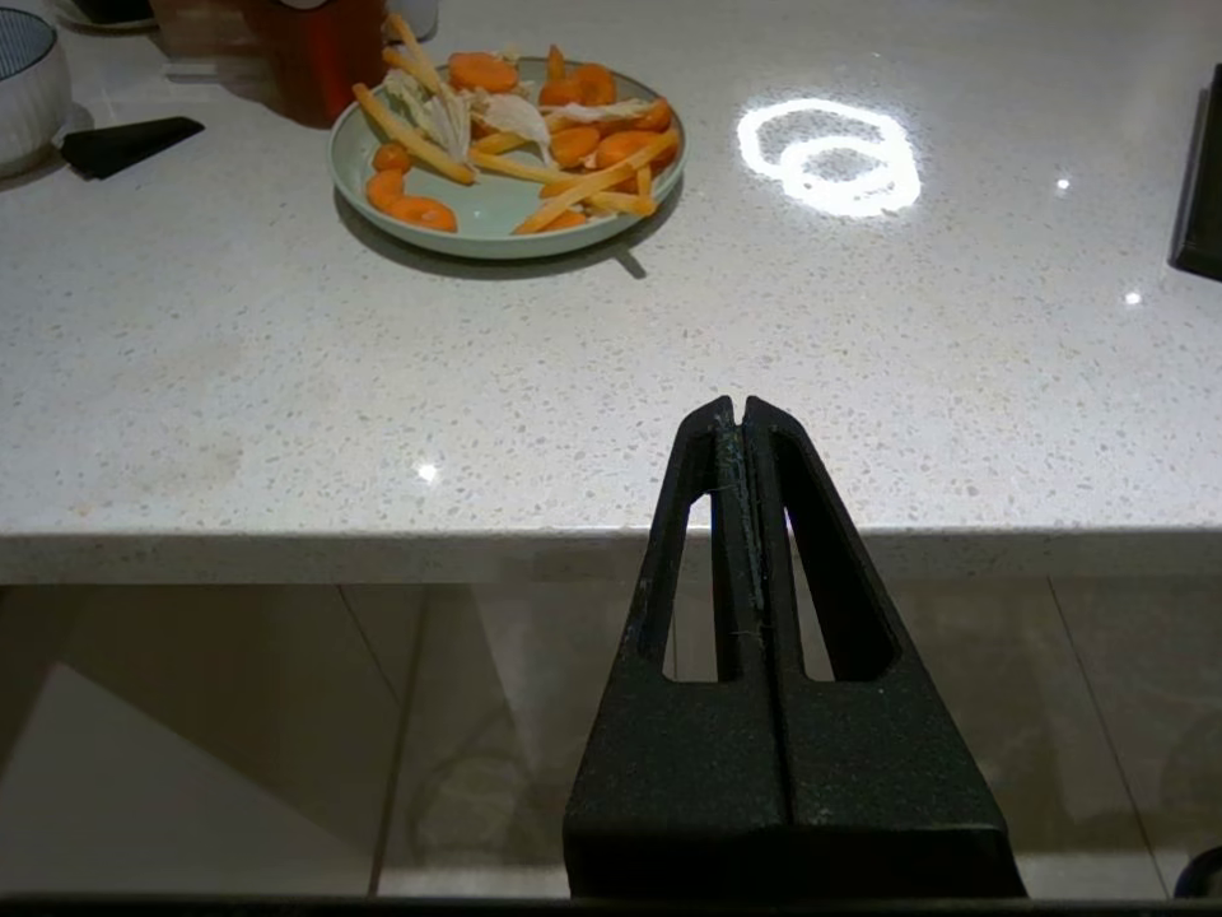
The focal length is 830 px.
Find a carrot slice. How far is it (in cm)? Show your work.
Position in the image: (477, 71)
Endpoints: (448, 72), (517, 72)
Size in the image = 517 − 448 = 69 px
Actual size ≈ 3.9 cm
Distance = focal length × actual size / size in the image = 830 × 3.9 / 69 = 46.9 cm
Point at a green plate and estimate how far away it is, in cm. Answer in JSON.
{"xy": [494, 201], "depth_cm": 44.6}
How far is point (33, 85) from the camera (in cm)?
42.9
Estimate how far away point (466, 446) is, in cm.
34.7
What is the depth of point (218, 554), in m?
0.324
